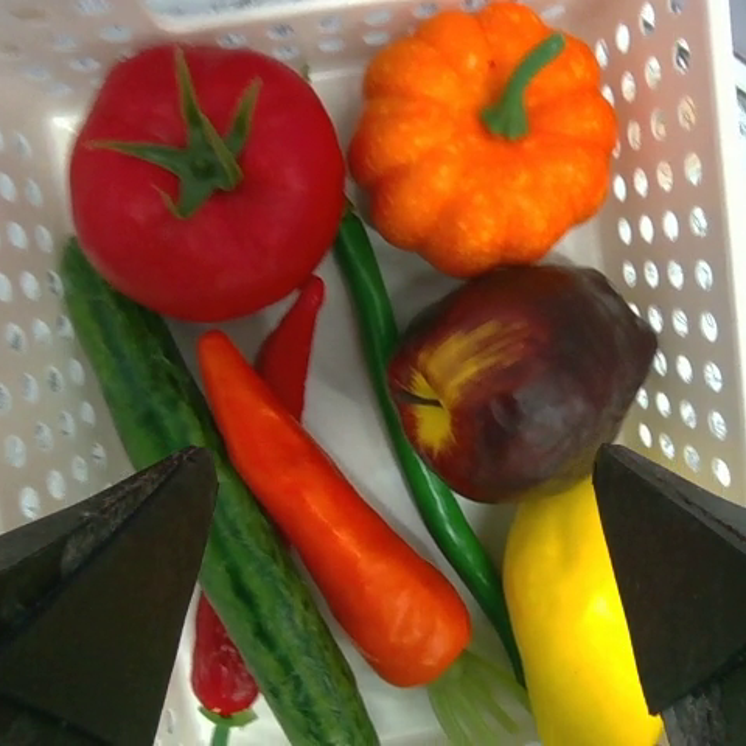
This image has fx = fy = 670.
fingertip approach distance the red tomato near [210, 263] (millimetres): 62
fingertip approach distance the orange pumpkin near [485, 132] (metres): 0.096
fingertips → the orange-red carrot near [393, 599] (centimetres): 9.3
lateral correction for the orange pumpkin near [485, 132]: right
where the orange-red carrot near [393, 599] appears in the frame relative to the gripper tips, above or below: below
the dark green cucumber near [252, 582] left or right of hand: left
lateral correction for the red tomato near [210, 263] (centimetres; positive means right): -5.4
